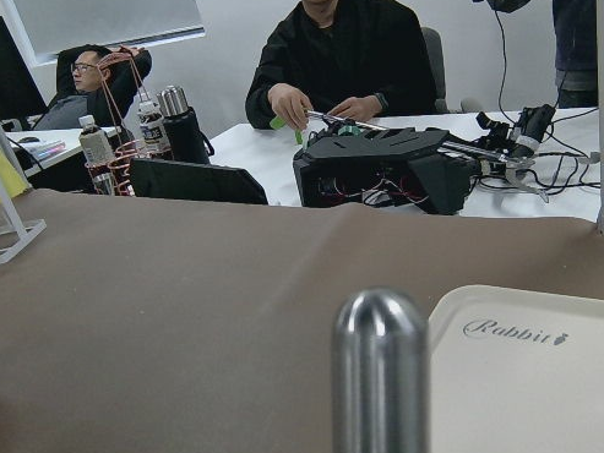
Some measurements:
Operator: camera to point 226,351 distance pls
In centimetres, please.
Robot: Close to 57.6 cm.
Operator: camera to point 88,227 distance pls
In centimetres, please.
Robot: Roughly 99.0 cm.
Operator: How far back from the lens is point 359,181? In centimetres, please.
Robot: Roughly 102.2 cm from the viewpoint.
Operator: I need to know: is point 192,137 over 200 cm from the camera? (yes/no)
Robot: no
